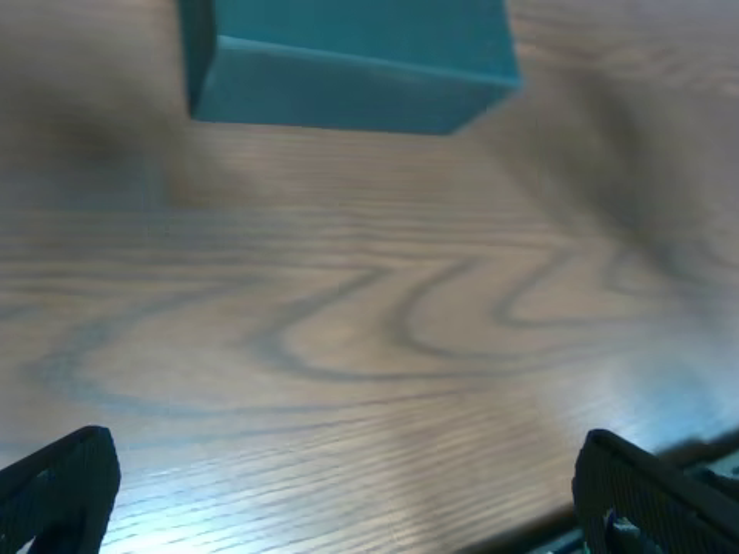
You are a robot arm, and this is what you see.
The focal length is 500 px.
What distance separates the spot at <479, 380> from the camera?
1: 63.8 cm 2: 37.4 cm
2
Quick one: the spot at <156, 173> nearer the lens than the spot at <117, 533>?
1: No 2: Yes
1
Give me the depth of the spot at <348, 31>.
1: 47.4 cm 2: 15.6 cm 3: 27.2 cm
3
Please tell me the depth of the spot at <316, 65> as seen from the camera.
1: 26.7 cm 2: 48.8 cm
1
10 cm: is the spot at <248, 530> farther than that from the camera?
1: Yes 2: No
1
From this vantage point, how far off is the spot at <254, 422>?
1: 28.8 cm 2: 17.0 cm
1
